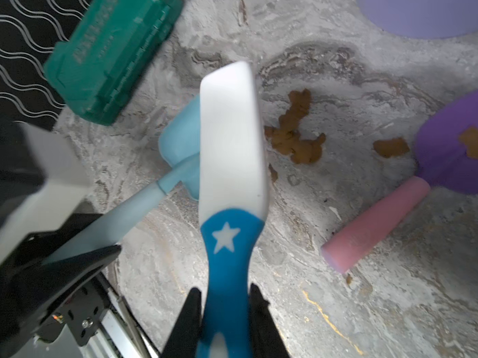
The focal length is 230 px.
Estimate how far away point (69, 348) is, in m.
0.328
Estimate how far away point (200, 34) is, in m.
0.354
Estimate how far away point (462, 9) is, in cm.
18.4
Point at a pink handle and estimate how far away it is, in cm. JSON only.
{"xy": [354, 241], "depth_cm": 19.0}
